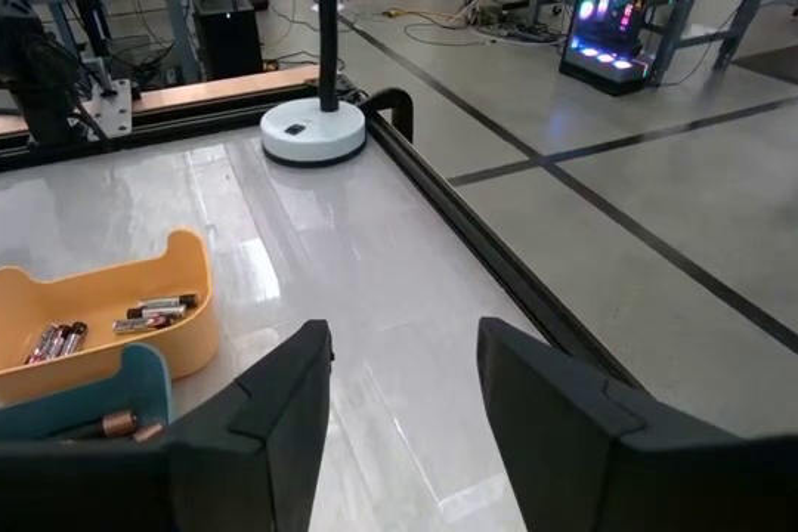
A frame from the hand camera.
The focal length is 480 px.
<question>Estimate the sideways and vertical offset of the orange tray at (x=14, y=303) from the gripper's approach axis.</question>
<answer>left: 25.6 centimetres / down: 8.9 centimetres</answer>
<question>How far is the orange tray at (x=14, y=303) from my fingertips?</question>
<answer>roughly 34.3 centimetres</answer>
